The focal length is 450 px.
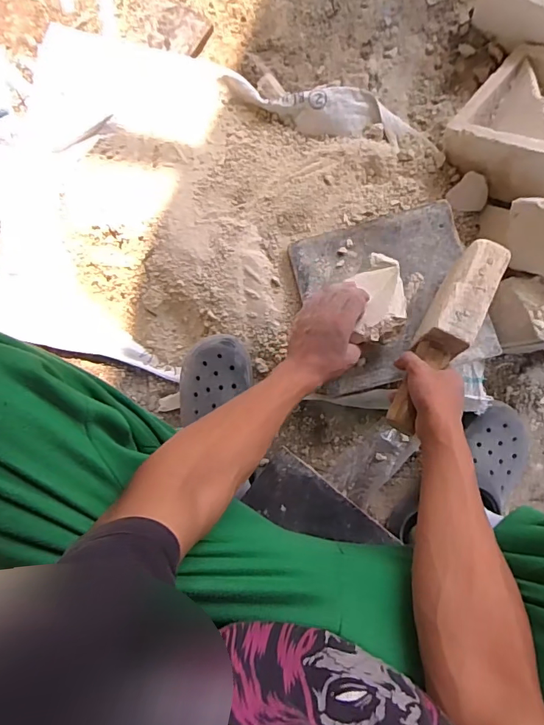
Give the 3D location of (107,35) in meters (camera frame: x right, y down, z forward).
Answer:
(-0.278, -0.553, 0.802)

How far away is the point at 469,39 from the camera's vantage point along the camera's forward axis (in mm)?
763

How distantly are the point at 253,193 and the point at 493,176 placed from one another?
359 millimetres

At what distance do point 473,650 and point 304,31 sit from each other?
909mm

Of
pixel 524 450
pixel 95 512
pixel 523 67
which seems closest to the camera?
pixel 95 512

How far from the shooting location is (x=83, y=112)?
801 mm

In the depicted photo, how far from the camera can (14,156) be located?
2.688ft

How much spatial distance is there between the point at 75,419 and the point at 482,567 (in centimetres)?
34.5

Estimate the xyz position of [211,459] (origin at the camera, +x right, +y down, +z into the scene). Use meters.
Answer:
(-0.050, 0.081, 0.371)

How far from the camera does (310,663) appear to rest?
1.015 feet

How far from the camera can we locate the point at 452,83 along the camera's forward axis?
76.5 centimetres

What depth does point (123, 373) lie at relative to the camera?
750 mm

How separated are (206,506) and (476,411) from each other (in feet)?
1.444

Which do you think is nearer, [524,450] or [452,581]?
[452,581]

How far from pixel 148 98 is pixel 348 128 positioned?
34.2 centimetres

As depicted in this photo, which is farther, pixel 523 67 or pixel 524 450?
pixel 523 67

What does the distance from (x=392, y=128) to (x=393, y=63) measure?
11.8 centimetres

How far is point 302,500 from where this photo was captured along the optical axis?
0.579 meters

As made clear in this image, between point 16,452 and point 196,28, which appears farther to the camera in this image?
point 196,28

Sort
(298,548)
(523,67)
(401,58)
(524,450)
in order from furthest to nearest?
(401,58) > (523,67) > (524,450) > (298,548)

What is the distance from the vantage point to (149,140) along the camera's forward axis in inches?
30.46

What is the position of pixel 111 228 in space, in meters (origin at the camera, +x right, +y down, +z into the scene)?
(-0.256, -0.212, 0.738)

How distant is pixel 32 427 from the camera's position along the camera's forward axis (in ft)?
1.015
